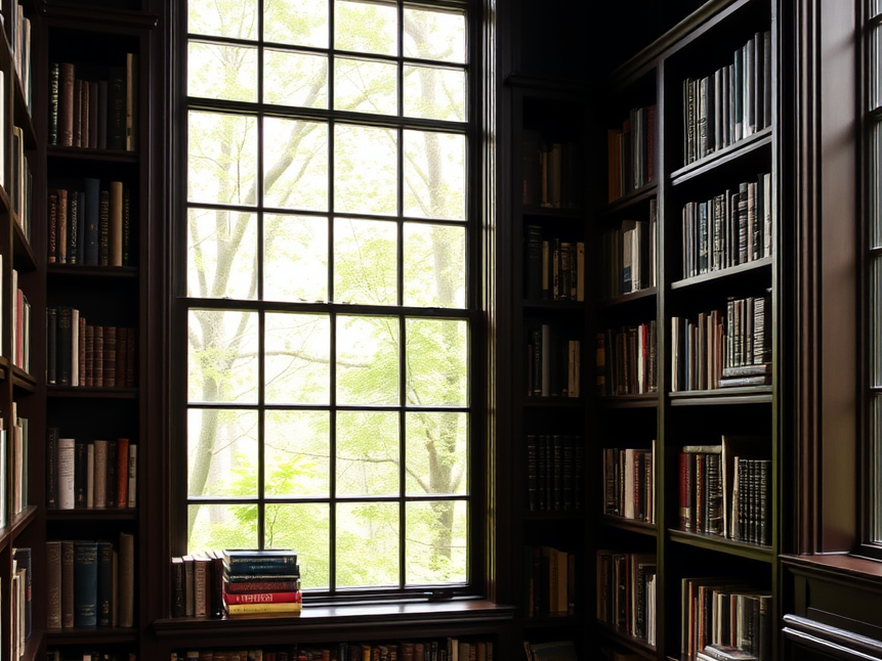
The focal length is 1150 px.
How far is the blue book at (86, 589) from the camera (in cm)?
380.1
